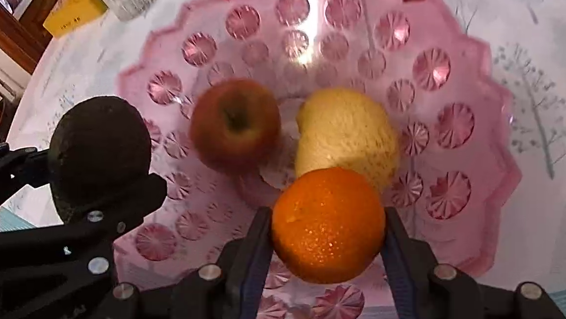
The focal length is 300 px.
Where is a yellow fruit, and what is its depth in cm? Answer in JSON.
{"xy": [350, 137], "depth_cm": 15.0}
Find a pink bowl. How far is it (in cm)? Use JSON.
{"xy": [463, 73], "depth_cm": 16.9}
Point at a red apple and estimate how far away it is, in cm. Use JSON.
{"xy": [235, 125], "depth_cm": 18.0}
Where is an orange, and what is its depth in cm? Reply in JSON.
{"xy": [329, 226], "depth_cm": 9.6}
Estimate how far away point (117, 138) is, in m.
0.11
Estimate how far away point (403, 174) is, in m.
0.18
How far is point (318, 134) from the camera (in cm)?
15.5
